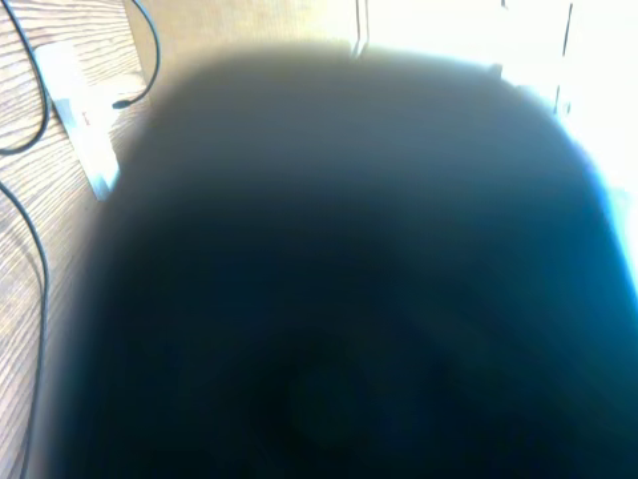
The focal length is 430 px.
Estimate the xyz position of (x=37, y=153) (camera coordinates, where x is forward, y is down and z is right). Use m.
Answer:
(0.455, -0.096, -0.313)

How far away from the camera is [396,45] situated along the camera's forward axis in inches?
33.23

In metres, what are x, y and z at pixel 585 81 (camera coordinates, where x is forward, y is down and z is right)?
(0.900, -0.315, 0.530)

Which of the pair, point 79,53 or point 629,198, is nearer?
point 79,53

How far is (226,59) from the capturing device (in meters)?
0.837

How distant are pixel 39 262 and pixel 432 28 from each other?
2.543ft

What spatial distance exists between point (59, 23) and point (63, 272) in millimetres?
321

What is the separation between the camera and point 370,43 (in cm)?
84.0

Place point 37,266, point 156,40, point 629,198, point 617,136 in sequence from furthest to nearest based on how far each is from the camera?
point 629,198
point 617,136
point 156,40
point 37,266

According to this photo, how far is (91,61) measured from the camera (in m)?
0.606

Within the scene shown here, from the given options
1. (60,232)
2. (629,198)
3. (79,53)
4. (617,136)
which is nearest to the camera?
(60,232)

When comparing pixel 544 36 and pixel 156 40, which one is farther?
pixel 544 36

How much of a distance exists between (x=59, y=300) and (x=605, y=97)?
1.048 m

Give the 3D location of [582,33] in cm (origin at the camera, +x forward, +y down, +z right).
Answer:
(85.7, -39.1, 50.0)

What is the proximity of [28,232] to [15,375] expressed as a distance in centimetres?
14.3

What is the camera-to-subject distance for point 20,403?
1.260 ft

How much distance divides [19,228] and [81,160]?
16.6cm

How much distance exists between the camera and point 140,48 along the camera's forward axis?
0.812m

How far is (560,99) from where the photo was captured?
91.5cm

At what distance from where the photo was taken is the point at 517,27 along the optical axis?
842mm

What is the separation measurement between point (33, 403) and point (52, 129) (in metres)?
0.308

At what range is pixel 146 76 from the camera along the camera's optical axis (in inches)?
32.82

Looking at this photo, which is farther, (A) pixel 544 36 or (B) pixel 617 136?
(B) pixel 617 136
